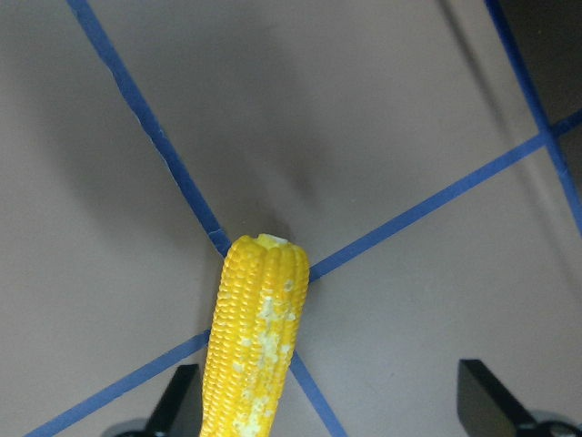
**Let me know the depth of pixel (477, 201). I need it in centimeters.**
30.4 centimeters.

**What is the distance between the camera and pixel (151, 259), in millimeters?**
267 millimeters.

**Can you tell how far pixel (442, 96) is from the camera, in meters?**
0.289 meters.

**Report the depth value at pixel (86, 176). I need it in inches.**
10.0 inches.

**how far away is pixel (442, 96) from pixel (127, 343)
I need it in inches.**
10.5 inches.

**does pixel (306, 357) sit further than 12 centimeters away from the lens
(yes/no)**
Yes.

